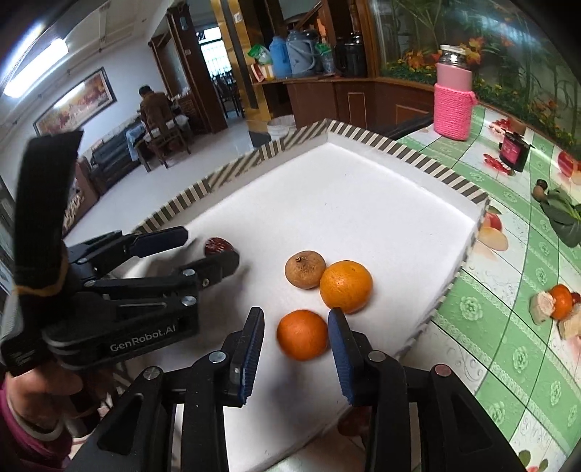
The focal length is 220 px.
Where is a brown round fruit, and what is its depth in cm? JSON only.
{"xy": [305, 269], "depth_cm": 14.5}
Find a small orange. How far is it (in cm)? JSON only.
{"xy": [302, 334], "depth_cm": 12.0}
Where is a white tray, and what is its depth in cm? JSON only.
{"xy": [418, 153], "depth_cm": 19.2}
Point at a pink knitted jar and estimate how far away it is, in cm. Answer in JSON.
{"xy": [454, 109], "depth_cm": 24.8}
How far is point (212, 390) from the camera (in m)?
0.060
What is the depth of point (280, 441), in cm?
10.0
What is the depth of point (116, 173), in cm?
286.9
